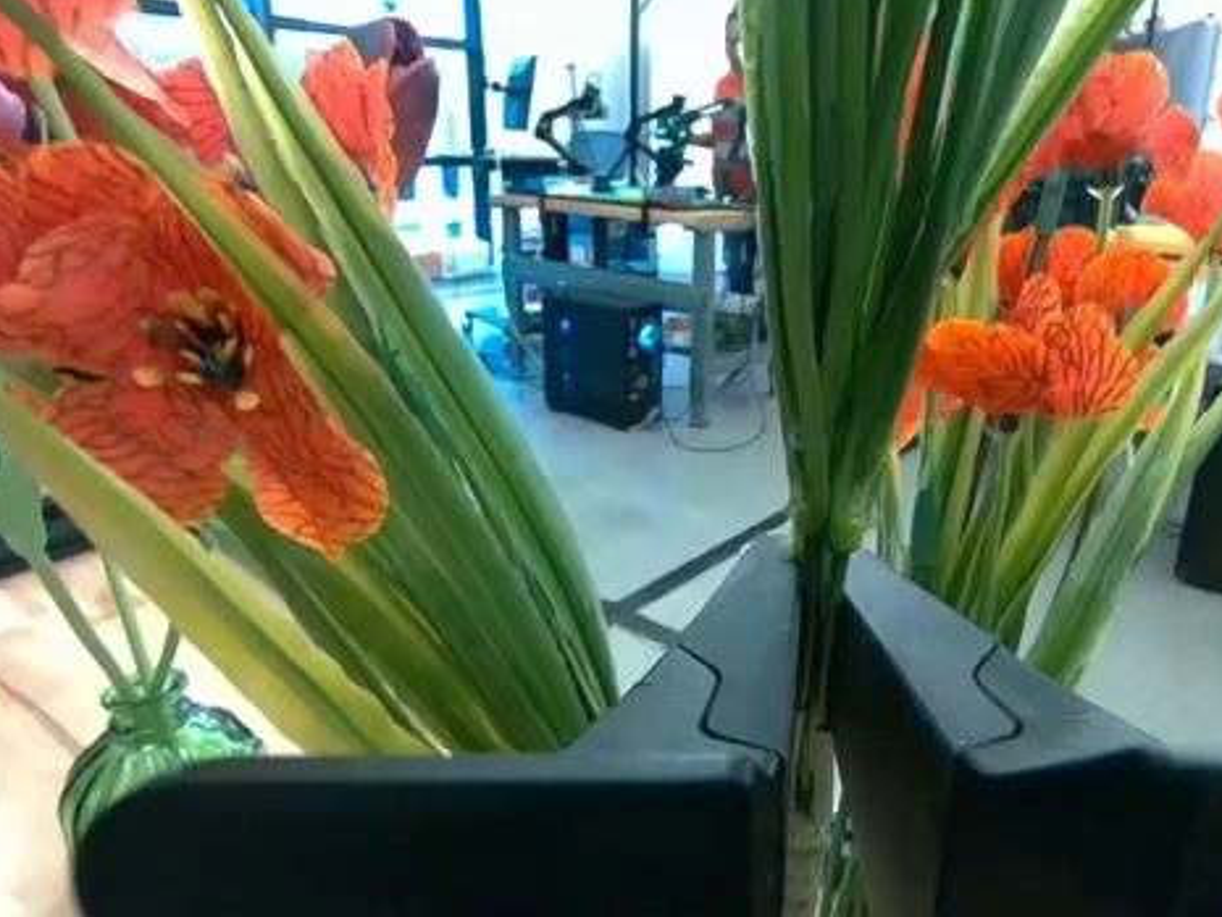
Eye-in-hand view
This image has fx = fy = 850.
Side to side, the width of the orange petal at <153, 432> is about 1.1 cm.
Looking through the camera, the bloom at <82, 271> is about 8.2 cm away.
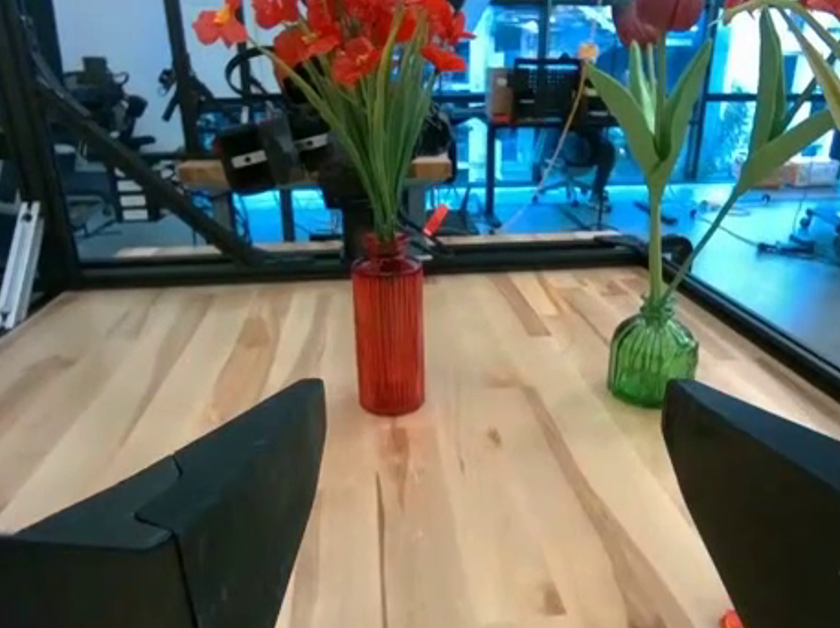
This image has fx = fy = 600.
Side to side, the width of the red vase at <388, 274> is about 4.8 cm.
Looking through the camera, the red vase at <388, 274> is about 41.4 cm away.
